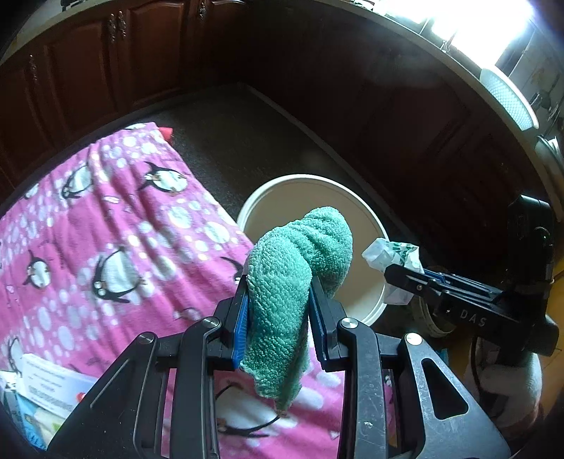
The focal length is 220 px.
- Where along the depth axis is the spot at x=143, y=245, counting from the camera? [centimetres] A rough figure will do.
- around 16cm
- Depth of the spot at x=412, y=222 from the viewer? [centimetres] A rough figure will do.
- around 92cm
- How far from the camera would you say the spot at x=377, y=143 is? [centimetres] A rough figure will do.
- around 85cm
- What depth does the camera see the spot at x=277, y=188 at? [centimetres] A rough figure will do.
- around 35cm
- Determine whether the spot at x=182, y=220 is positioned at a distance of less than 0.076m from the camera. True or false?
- false
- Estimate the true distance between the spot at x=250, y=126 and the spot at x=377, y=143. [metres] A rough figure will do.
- around 0.66m
